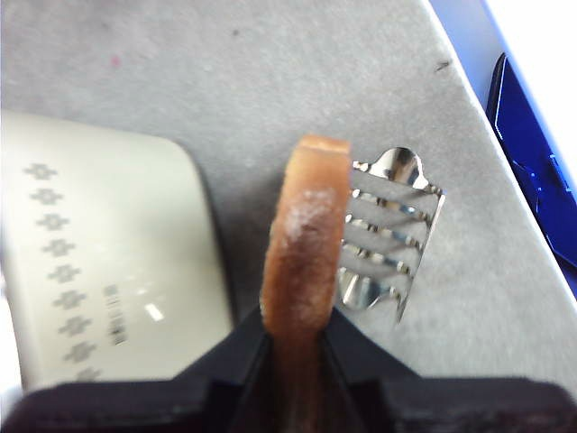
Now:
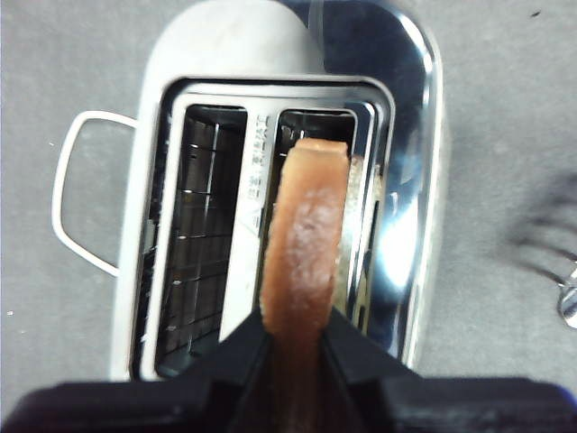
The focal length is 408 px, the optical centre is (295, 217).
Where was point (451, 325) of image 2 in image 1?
hidden
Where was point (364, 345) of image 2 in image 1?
on the gripper
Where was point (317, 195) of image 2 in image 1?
moved
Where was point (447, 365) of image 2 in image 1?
hidden
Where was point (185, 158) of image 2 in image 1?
out of view
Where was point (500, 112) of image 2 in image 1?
[240, 131]
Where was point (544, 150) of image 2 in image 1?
[281, 152]
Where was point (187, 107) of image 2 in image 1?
out of view
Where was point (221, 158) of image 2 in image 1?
out of view
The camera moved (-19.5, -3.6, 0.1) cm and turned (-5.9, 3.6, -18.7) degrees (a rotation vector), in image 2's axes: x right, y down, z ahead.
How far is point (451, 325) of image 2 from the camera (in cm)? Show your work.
In image 1: hidden, so can't triangulate
Estimated depth ≈ 33.3 cm
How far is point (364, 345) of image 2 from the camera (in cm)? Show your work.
In image 1: it moves with the camera, so can't triangulate
Estimated depth ≈ 9.1 cm
